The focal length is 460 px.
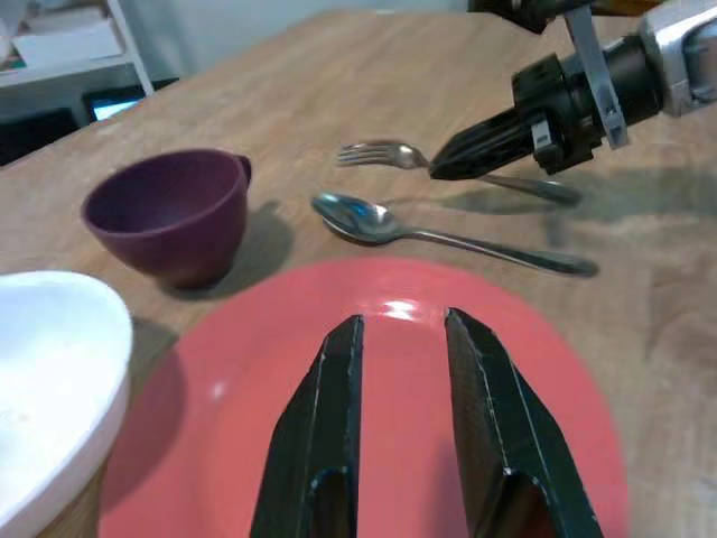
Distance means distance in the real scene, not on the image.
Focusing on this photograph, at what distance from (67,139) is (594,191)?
1.809ft

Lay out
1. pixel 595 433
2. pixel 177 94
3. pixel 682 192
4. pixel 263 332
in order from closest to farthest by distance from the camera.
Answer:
pixel 595 433 → pixel 263 332 → pixel 682 192 → pixel 177 94

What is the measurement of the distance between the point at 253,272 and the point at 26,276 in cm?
12.8

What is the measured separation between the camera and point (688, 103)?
0.237 meters

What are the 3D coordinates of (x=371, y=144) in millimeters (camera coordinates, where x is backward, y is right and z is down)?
(-433, 10, -115)

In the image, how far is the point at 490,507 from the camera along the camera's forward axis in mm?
69

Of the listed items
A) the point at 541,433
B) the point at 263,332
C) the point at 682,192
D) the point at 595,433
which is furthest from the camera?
the point at 682,192

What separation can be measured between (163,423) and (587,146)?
0.276 meters

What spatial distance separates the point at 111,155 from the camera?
1.571 feet

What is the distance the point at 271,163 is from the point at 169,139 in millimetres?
149

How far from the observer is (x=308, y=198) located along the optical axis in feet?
1.216

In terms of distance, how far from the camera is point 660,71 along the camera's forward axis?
0.762 feet

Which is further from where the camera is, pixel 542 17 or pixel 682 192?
pixel 682 192

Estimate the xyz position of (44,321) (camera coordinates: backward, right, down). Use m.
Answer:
(-0.247, -0.173, 0.031)

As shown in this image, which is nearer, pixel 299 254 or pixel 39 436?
pixel 39 436

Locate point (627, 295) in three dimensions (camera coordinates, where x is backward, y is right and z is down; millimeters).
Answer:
(-258, 154, 18)

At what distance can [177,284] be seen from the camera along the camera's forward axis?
288 millimetres

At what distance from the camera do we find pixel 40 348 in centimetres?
24.5

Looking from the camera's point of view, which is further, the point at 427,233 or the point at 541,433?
the point at 427,233

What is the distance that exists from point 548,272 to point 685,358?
0.083 metres

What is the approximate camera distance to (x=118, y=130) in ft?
1.736

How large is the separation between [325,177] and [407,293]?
174mm

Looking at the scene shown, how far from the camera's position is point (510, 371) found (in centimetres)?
7.8
